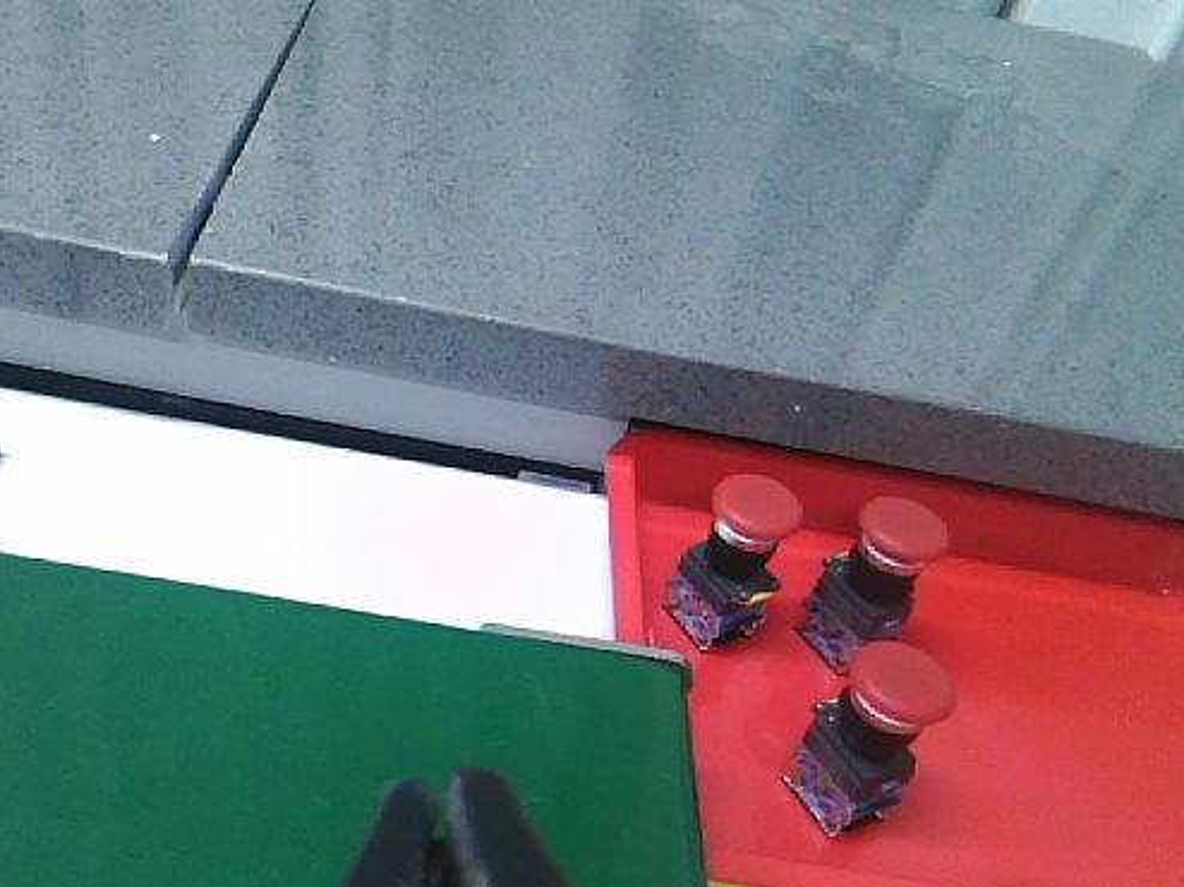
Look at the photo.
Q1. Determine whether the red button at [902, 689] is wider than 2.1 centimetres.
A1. yes

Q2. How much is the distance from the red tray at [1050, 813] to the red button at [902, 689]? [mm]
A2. 124

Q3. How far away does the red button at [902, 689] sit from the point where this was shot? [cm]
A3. 42.6

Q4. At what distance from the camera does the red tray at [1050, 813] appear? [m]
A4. 0.493

